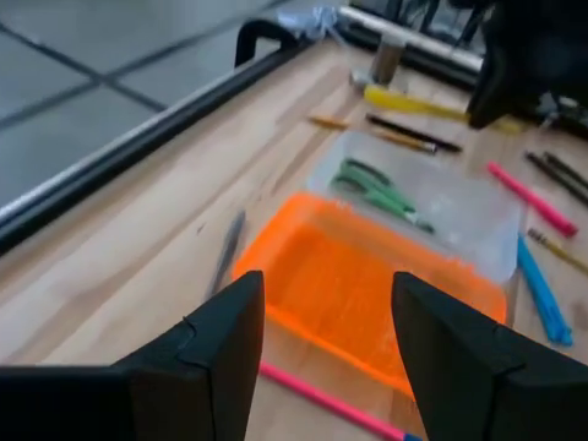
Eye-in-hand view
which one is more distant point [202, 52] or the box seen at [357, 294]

point [202, 52]

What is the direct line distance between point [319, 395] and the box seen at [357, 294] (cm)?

9.9

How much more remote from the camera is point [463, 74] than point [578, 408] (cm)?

66.7

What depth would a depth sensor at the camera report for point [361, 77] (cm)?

62.8

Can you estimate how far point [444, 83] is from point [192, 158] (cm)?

49.4

